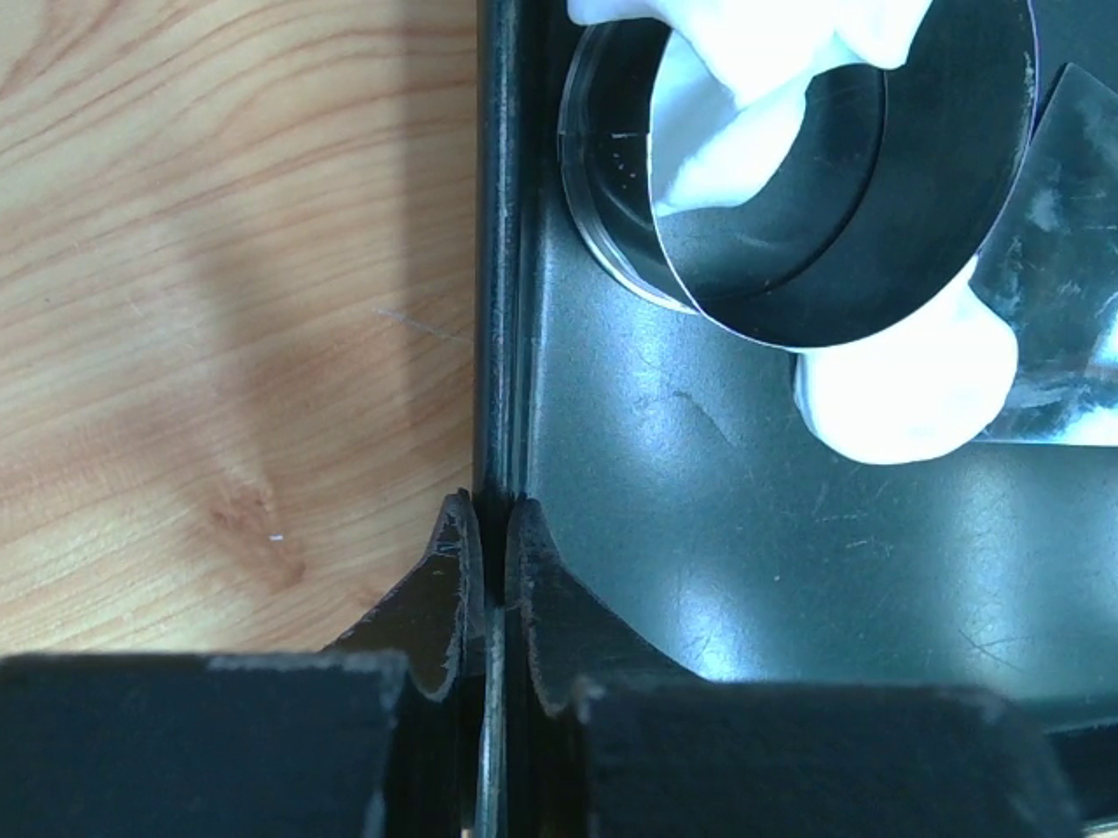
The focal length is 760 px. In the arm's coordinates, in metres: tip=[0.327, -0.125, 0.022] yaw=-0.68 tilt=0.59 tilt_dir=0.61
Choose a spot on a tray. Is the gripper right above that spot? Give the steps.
Tray: pixel (1012, 568)
Spot straight below the gripper: (488, 492)
Error right in the image: about 0.140 m
Error up in the image: about -0.032 m
Image right, in the arm's axes = (cos(yaw), sin(yaw)) = (cos(-0.68), sin(-0.68)) = (0.778, -0.629)
Image up, in the arm's axes = (-sin(yaw), cos(yaw)) = (0.629, 0.778)
Move = error right * image right + error up * image up = 0.140 * (0.778, -0.629) + (-0.032) * (0.629, 0.778) = (0.089, -0.113) m
Goal = tip + move = (0.327, -0.125) + (0.089, -0.113) = (0.416, -0.238) m
Distance to move = sqrt(0.089^2 + (-0.113)^2) = 0.144 m
Lined up (within 0.02 m)? 0.144 >= 0.02, so no
